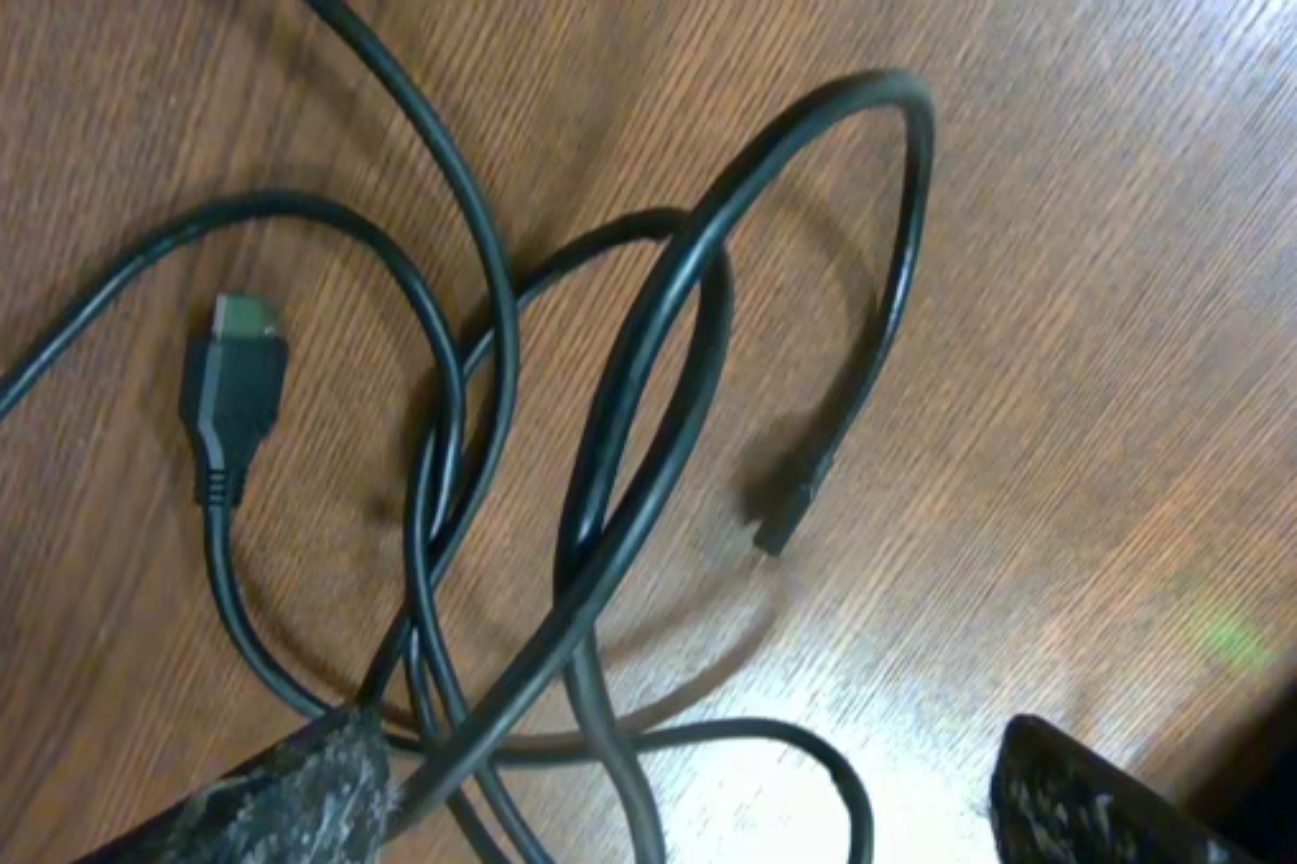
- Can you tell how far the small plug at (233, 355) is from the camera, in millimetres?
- 186 mm
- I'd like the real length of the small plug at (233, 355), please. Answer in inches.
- 1.9 in
